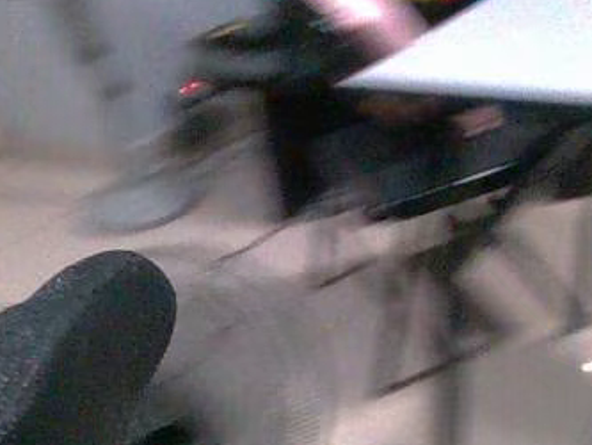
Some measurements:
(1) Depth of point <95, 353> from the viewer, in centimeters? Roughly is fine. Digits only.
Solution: 8
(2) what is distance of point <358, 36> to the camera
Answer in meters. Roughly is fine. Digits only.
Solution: 0.99
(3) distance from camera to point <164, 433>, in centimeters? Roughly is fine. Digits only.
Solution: 82
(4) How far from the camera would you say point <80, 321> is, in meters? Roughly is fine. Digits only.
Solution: 0.07
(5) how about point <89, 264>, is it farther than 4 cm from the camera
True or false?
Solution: True
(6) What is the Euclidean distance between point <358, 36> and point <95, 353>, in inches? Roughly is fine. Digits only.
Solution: 38
